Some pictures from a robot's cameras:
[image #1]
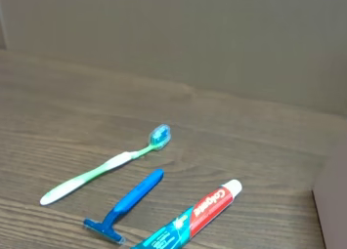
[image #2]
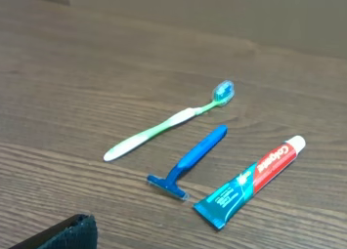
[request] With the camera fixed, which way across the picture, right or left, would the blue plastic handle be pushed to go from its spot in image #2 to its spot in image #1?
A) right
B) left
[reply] B) left
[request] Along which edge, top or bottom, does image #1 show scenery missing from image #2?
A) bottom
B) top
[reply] B) top
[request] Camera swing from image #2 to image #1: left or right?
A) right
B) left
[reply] A) right
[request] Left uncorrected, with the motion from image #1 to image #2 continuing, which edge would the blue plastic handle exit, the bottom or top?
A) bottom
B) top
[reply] B) top
